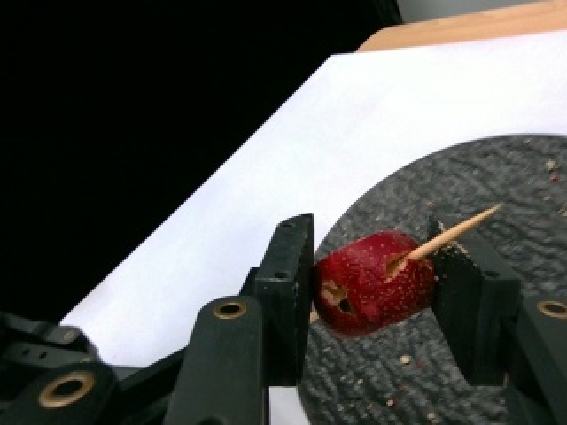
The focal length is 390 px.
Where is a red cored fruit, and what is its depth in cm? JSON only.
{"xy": [374, 285], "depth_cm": 8.6}
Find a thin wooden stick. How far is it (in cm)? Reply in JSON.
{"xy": [450, 234], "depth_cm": 8.7}
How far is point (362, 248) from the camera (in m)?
0.091
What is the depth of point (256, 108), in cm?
117.2
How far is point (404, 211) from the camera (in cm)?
25.9
